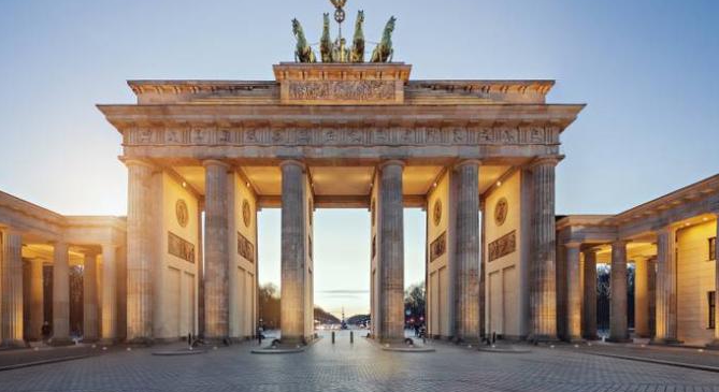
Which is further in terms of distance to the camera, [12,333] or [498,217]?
[498,217]

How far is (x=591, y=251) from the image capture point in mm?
36067

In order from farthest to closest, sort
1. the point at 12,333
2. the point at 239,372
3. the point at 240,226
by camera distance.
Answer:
1. the point at 240,226
2. the point at 12,333
3. the point at 239,372

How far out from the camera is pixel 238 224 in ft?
108

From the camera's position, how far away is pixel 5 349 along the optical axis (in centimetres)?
2633

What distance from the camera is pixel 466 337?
28475 millimetres

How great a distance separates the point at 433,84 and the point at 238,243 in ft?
52.5

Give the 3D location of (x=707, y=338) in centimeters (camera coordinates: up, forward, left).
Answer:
(-772, 2816, -1877)

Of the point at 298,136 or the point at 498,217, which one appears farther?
the point at 498,217

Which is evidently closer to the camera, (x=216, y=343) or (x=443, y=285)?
(x=216, y=343)

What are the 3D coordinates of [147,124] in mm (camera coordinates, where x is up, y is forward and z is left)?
(4118, 28470, 12095)

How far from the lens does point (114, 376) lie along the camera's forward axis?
14.2 meters

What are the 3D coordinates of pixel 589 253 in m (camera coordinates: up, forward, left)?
(-4.07, 36.25, -16.09)

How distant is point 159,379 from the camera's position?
1345 centimetres

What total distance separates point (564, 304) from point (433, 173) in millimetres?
11644

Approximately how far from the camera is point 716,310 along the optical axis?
24017mm

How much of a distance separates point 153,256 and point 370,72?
54.9 feet

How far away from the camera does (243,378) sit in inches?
537

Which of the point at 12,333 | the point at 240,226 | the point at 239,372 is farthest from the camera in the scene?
the point at 240,226

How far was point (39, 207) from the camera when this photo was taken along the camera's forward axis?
29.2m

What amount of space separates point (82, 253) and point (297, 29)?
2437cm

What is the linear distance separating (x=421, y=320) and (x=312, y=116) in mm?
38452

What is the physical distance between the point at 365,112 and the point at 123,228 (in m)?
18.4
